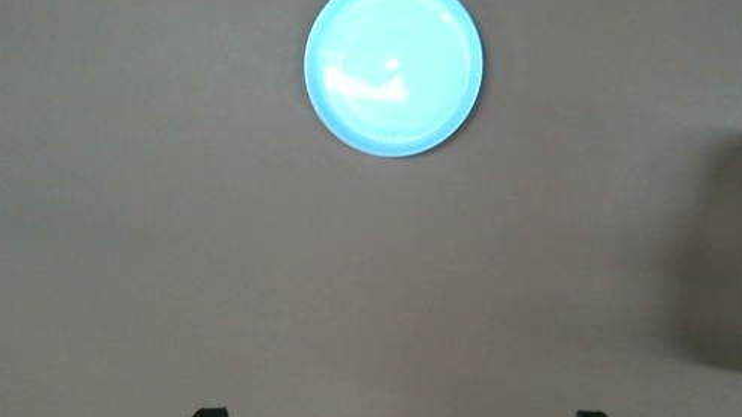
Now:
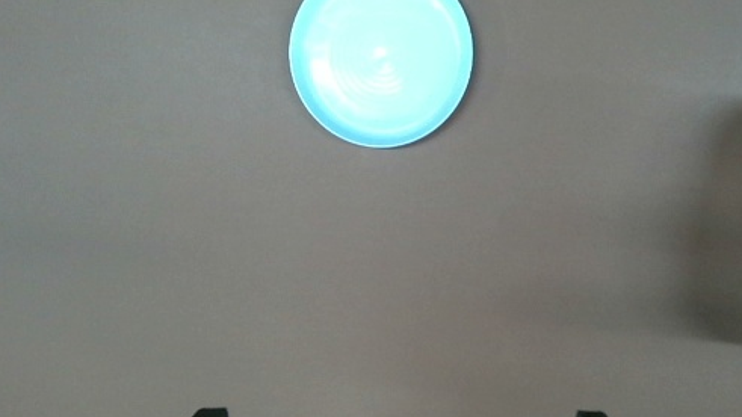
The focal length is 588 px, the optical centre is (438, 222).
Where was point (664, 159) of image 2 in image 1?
[660, 184]
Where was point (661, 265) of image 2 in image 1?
[651, 287]
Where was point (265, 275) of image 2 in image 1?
[265, 273]
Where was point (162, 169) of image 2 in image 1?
[172, 164]
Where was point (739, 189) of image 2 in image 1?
[731, 218]
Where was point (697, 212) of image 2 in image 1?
[689, 237]
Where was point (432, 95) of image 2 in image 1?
[441, 109]
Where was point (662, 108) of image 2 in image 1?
[661, 135]
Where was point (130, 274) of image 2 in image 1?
[133, 264]
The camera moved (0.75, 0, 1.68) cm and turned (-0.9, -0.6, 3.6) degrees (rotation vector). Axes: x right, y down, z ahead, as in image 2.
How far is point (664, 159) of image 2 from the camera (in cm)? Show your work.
Same point in image 1: (660, 184)
Lens distortion: small
Corrected for the turn = (660, 184) rotated by (0.9, 0.6, -3.6) degrees = (664, 160)
Shift in y = 160 - 159 = 1 px, too small to triangulate
Estimated depth ~ 60.2 cm
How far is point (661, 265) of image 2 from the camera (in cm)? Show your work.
Same point in image 1: (651, 287)
Lens distortion: small
Corrected for the turn = (651, 287) rotated by (0.9, 0.6, -3.6) degrees = (661, 264)
Shift in y = 264 - 265 = -1 px, too small to triangulate
Estimated depth ~ 61.9 cm
